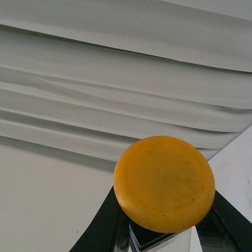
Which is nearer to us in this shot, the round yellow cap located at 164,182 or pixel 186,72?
round yellow cap located at 164,182
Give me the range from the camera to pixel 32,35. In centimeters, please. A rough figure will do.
37
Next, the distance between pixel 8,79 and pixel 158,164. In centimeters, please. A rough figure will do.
53
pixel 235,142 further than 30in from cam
Nope.
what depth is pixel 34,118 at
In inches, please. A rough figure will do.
26
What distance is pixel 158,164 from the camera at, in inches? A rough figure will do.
3
